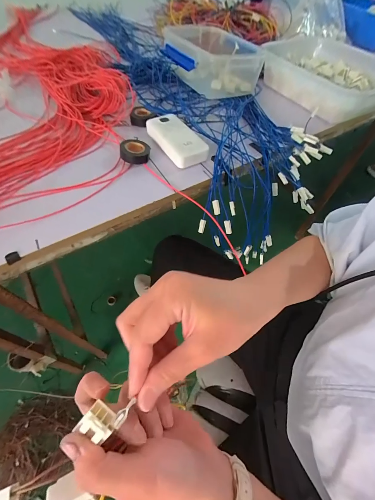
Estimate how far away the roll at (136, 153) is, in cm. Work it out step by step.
Endpoints: (119, 152), (150, 152)
Real size ~ 5.9 cm
Apparent size = 150 - 119 = 31 px
Focal length ~ 230 px
Distance = focal length * real size / apparent size = 230 * 5.9 / 31 = 43.8 cm
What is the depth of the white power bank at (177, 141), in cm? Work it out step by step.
Endpoints: (153, 117), (199, 163)
Real size ~ 13.0 cm
Apparent size = sqrt((199 - 153)**2 + (163 - 117)**2) = 65 px
Distance = focal length * real size / apparent size = 230 * 13.0 / 65 = 46.0 cm
